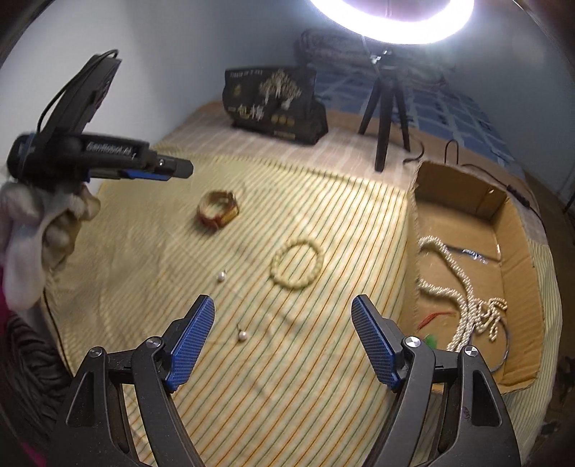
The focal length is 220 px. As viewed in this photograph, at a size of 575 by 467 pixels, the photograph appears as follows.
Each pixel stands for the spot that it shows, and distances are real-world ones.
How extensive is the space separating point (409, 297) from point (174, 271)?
25.9 cm

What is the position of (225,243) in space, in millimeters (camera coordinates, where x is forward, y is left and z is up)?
(268, 71, -5)

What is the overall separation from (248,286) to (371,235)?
0.153m

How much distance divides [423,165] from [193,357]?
305 millimetres

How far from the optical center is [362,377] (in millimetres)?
161

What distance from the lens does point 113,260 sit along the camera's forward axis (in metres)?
0.271

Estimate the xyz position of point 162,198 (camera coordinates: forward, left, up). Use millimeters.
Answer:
(336, 207, 69)

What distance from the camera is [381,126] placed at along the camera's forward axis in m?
0.299

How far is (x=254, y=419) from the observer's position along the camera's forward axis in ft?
0.485

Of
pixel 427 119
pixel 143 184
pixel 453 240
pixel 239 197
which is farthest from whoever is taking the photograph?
pixel 427 119

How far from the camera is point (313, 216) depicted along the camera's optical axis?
0.905ft

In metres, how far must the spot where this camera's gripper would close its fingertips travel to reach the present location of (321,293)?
0.096

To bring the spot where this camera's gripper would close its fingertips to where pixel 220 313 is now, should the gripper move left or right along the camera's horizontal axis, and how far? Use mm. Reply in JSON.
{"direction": "left", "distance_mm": 65}

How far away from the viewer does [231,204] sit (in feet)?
0.939

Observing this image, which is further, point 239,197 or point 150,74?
point 150,74

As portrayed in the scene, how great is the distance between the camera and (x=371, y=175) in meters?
0.317

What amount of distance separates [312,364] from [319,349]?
16 millimetres

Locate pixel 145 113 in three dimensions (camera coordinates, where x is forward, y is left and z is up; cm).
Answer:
(42.8, 35.9, 32.9)

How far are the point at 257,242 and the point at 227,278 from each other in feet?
0.183

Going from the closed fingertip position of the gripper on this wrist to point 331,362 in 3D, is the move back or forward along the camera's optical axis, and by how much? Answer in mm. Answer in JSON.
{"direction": "forward", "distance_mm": 44}

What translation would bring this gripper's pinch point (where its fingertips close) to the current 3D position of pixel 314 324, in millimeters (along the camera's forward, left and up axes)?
(68, -29, -44)

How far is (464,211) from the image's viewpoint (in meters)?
0.246

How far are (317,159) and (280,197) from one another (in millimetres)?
111

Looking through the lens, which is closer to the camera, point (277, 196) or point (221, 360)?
point (221, 360)

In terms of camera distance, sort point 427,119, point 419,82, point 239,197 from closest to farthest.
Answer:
point 239,197
point 427,119
point 419,82

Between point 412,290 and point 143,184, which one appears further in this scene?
point 143,184

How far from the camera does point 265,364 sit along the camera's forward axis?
18.0 cm
